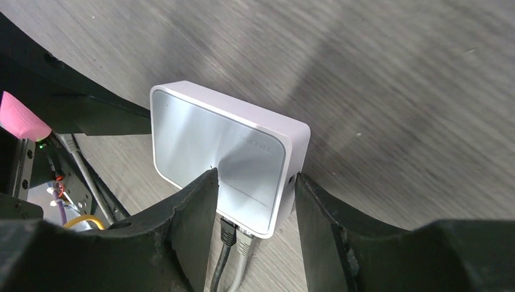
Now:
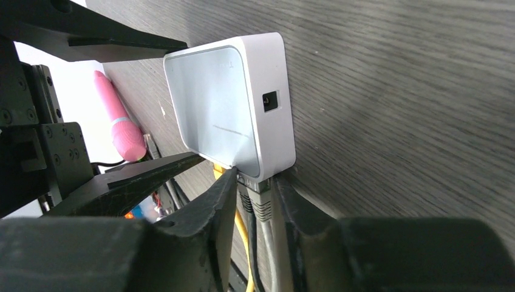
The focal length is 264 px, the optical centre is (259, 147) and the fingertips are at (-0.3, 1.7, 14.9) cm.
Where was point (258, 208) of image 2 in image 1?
[245, 246]
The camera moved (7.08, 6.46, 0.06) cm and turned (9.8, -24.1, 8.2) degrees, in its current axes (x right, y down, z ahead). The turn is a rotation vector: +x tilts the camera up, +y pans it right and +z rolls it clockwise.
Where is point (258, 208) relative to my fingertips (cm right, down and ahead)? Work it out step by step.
Same point in image 1: (245, 246)
Lens distortion: small
Corrected for the turn = (245, 246) rotated by (-9.8, 24.1, -8.2) degrees = (386, 306)
Disparity in x = 386 − 258 = 128 px
Pixels from centre = 386 − 259 = 127 px
Depth = (focal length × move right − pixels from centre × move ahead) ÷ disparity = (264 × 7.08 − 127 × 0.06) ÷ 128 = (1869.12 − 7.62) ÷ 128 = 1861.5 ÷ 128 = 14.5 cm
Right of the camera = (x − centre x) × depth ÷ focal length = (258 − 259) × 14.5 ÷ 264 = -0.1 cm
Down from the camera = (y − centre y) × depth ÷ focal length = (208 − 147) × 14.5 ÷ 264 = 3.4 cm
Offset = (right, down, depth) − fingertips = (-0.1, 3.4, 14.5) − (-0.3, 1.7, 14.9) = (0.2, 1.7, -0.4) cm
Between the fingers? yes
